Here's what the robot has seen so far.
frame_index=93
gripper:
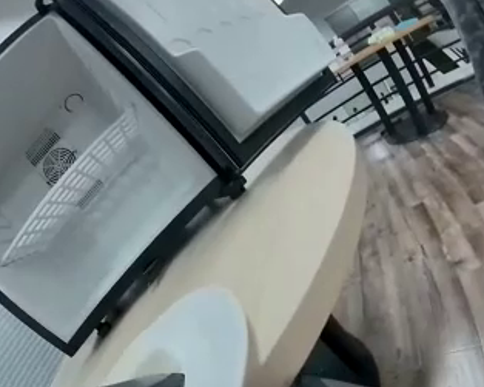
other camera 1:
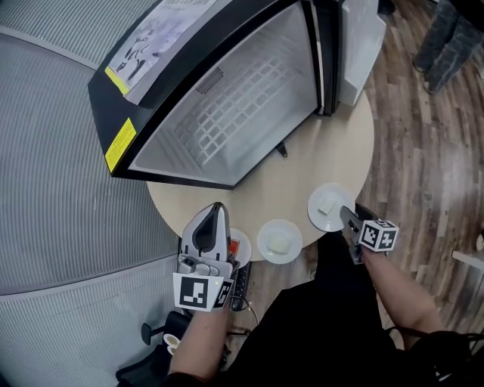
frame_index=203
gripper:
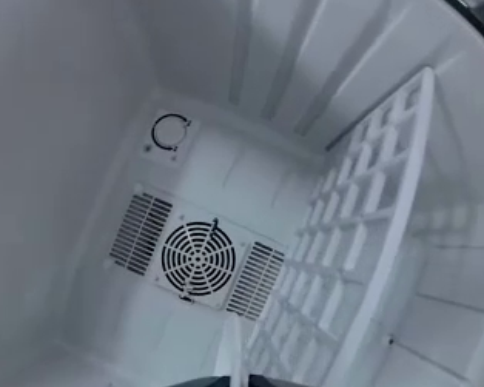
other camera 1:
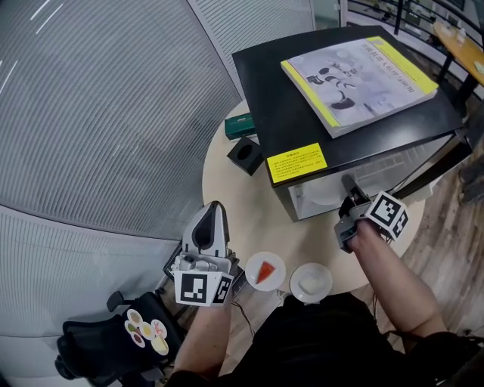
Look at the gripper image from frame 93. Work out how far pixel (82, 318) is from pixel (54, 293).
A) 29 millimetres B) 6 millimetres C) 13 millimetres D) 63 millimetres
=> D
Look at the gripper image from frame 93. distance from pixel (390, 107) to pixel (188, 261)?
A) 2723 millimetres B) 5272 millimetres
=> A
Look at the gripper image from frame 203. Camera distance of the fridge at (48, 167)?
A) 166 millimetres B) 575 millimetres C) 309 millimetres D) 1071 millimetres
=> A
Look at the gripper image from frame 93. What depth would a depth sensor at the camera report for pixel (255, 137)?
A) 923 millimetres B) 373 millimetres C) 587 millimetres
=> B
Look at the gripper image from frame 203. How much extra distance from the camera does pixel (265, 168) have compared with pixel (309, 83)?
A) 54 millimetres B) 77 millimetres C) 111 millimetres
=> B
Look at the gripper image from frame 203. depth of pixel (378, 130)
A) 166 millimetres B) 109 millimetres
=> A
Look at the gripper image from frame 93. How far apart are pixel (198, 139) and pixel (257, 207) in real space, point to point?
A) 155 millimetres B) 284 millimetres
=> A
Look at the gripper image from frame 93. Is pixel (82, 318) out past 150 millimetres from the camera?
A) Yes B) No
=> A
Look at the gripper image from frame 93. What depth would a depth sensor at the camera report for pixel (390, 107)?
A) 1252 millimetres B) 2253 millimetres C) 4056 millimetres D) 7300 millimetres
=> B
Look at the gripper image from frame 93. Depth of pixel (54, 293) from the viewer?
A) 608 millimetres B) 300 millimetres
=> B
